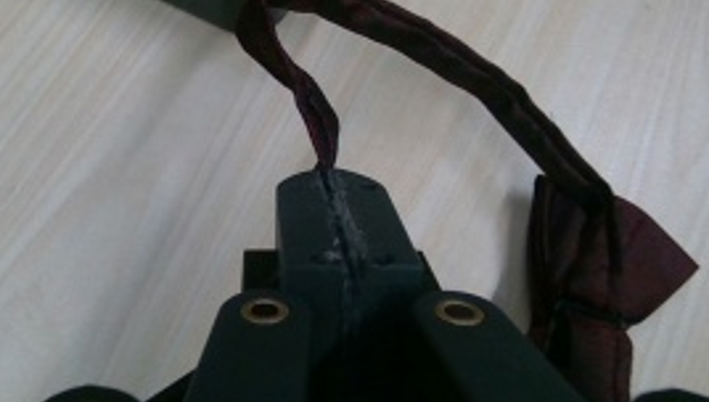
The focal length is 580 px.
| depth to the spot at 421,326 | 0.076 m |
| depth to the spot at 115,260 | 0.187 m |
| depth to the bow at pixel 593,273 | 0.199 m |
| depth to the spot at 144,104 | 0.203 m |
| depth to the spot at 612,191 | 0.208 m |
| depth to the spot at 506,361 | 0.069 m |
